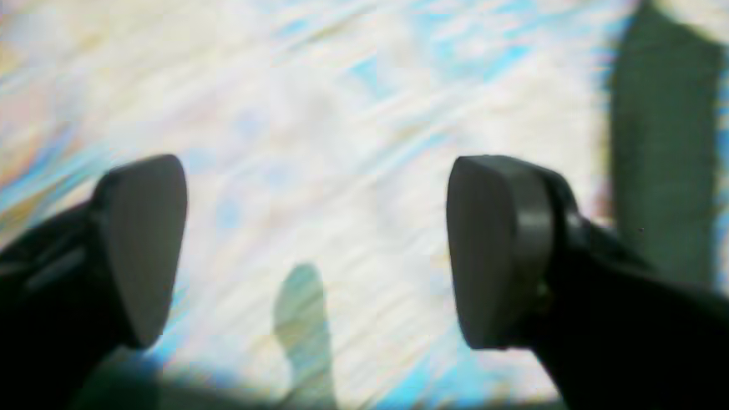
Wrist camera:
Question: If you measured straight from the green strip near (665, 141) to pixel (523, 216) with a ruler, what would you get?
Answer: about 32.7 cm

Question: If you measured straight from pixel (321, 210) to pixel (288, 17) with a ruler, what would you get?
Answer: about 11.4 cm

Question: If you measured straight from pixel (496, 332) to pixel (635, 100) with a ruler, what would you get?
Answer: about 31.9 cm

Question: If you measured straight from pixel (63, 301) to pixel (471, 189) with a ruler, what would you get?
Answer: about 7.5 cm

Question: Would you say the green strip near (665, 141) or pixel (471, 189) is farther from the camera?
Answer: the green strip near (665, 141)

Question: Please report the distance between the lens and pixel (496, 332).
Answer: about 8.5 cm

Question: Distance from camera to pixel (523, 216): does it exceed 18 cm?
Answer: no

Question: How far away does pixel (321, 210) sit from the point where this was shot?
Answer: about 23.5 cm

